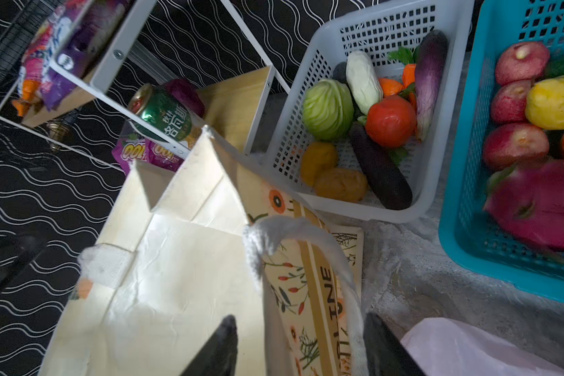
Would panning the wrist camera slightly right bring the small green can at (164, 116) nearer the image centre? Answer: no
If a tool sits on the right side of the small green can at (164, 116) in the camera's view and pushes it sideways, will the small green can at (164, 116) move away from the gripper? Answer: yes
Pushing the teal plastic basket at (459, 211) rightward: does that bring it nearer the image centre? Answer: no
